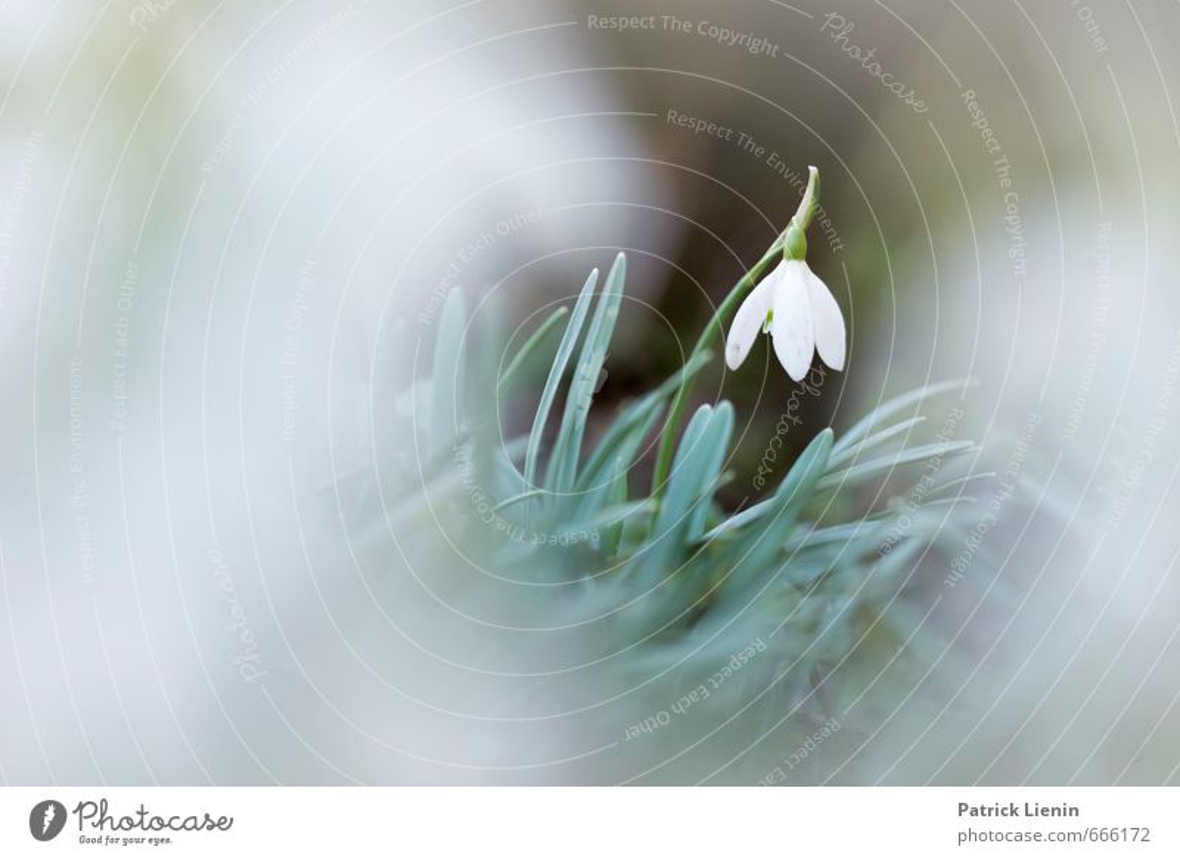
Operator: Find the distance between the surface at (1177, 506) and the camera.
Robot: 214mm
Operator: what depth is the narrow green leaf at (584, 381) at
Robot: 205mm
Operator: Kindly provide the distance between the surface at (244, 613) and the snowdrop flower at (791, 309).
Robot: 106mm
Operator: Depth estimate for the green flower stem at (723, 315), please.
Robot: 206mm
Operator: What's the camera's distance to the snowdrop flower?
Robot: 200mm
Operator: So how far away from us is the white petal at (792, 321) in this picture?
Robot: 200mm
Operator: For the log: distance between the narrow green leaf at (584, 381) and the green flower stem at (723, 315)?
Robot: 26mm
